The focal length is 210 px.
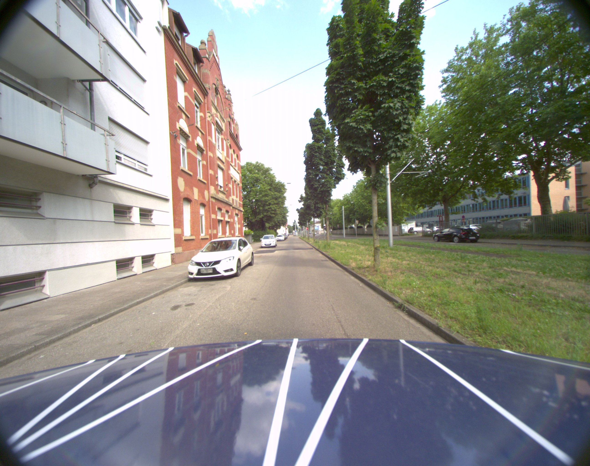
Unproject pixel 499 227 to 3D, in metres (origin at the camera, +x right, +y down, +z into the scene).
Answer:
(21.54, -0.84, 21.93)

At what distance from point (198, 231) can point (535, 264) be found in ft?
55.0

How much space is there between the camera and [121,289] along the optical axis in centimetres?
679

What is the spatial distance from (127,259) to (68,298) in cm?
233

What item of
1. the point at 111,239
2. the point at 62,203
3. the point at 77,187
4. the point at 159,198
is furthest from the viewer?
the point at 159,198

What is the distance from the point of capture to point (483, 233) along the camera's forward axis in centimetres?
2160

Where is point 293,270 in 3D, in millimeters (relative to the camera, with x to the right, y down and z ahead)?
(-113, 1578, 9277)

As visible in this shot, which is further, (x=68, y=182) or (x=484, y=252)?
(x=484, y=252)

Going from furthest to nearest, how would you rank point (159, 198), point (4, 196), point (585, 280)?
point (159, 198), point (585, 280), point (4, 196)

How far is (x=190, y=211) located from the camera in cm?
1328

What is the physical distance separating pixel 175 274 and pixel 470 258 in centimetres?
1318

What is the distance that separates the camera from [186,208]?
1307cm

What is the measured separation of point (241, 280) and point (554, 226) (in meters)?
23.5

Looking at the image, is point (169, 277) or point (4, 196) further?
point (169, 277)

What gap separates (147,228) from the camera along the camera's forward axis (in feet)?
30.3

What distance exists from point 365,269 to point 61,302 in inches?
366

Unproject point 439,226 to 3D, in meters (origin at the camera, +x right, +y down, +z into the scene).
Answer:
(19.26, -1.20, 27.79)

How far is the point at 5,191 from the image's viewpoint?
4.71 metres

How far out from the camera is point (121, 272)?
7976 millimetres

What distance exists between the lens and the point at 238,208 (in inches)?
958

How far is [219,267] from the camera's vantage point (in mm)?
7193

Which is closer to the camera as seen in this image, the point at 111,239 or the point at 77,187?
the point at 77,187

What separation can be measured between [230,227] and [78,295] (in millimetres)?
14740
